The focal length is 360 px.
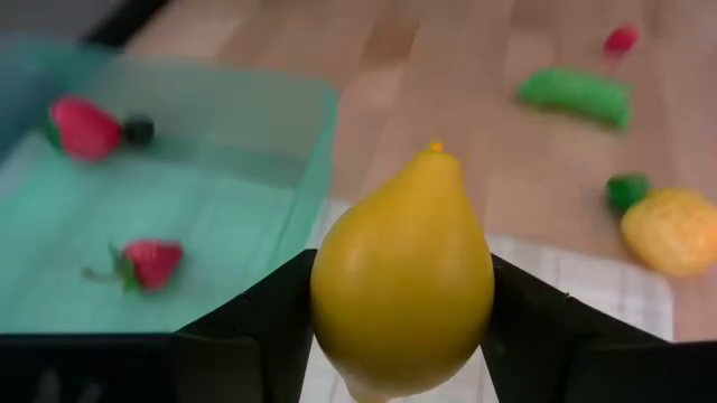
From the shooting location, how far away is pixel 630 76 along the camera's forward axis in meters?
0.35

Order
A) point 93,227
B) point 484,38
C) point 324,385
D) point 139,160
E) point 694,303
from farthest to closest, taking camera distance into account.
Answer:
point 484,38 → point 139,160 → point 93,227 → point 694,303 → point 324,385

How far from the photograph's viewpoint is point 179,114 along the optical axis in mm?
294

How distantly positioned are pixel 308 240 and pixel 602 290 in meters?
0.19

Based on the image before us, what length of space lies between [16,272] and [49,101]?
14.5 centimetres

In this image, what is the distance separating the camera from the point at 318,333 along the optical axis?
0.277 ft

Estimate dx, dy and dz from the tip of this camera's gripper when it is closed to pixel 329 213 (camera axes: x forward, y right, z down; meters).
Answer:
(0.152, -0.033, -0.013)

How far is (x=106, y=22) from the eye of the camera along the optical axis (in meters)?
0.37

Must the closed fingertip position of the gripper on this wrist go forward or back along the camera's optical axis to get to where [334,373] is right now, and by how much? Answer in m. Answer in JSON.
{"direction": "forward", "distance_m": 0.097}

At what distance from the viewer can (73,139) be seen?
0.26 meters

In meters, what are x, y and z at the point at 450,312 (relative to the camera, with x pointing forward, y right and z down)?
(0.075, 0.018, 0.022)

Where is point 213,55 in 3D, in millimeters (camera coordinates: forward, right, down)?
(371, -153, -155)

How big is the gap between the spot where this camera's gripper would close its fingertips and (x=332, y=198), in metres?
0.17

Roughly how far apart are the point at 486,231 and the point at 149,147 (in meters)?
0.28

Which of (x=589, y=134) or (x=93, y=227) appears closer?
(x=93, y=227)

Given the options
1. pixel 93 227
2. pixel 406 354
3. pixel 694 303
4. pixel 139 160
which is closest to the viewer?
pixel 406 354

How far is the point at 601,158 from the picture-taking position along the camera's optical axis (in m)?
0.29

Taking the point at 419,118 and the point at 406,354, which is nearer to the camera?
the point at 406,354

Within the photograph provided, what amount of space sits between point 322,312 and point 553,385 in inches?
1.86

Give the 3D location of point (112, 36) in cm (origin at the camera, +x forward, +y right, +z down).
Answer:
(36.6, -25.4, -17.3)

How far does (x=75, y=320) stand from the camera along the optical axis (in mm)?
223

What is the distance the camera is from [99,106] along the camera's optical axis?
0.31m

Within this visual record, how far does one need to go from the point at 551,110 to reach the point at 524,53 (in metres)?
0.08

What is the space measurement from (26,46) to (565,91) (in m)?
0.42

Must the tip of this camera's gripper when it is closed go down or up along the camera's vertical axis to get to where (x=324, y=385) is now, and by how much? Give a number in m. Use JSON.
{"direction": "down", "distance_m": 0.082}

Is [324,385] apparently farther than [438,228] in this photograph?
Yes

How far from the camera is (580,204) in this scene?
271 millimetres
